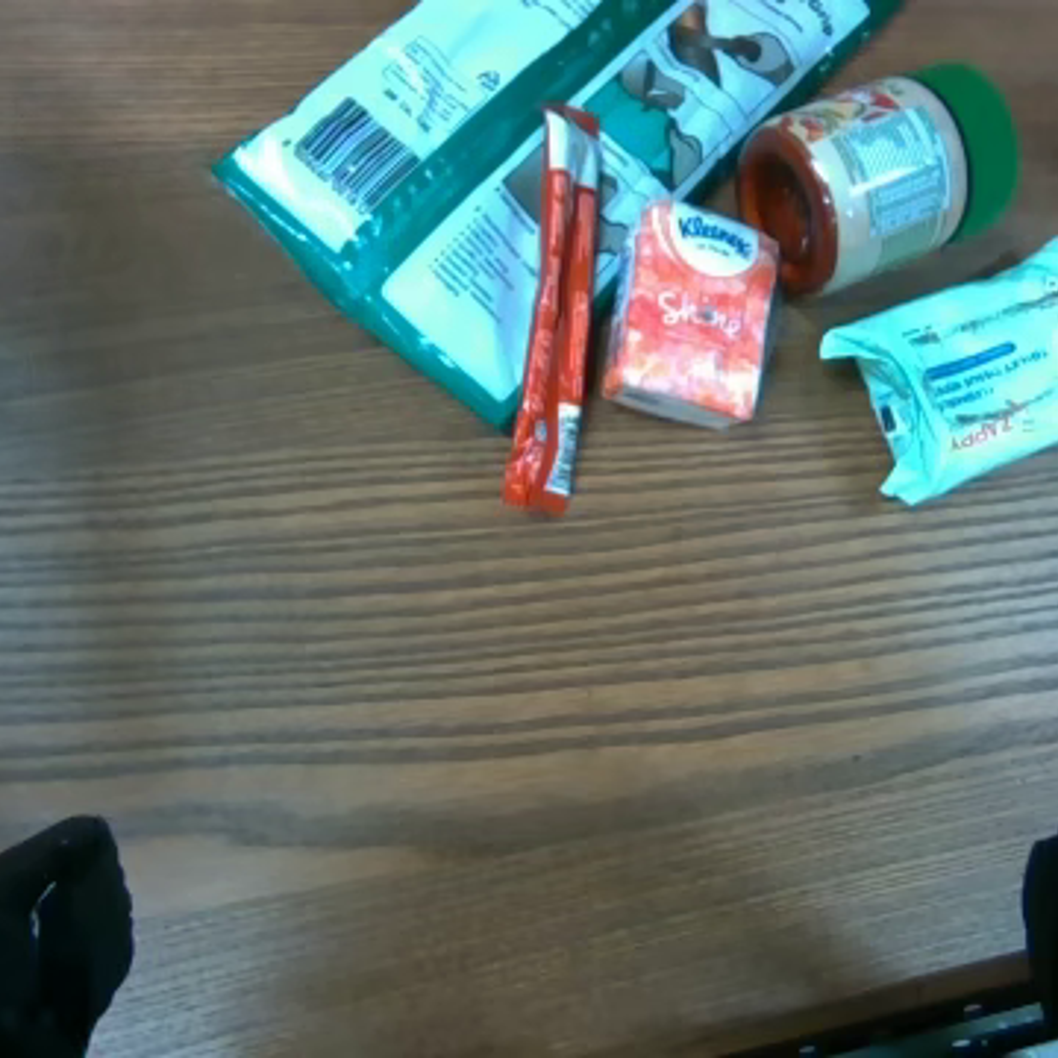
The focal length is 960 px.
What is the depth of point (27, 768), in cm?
31.2
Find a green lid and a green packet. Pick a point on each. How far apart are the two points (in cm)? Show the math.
Green lid: pixel (956, 83), depth ≈ 34.2 cm
Green packet: pixel (389, 177), depth ≈ 34.5 cm
Gap across the image ≈ 20.8 cm
Depth gap = 34.5 - 34.2 = 0.3 cm
Distance = √(gap across the image² + depth gap²) = √(20.8² + 0.3²) = 20.8 cm
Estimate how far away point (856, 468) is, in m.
0.381
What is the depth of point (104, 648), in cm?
32.1
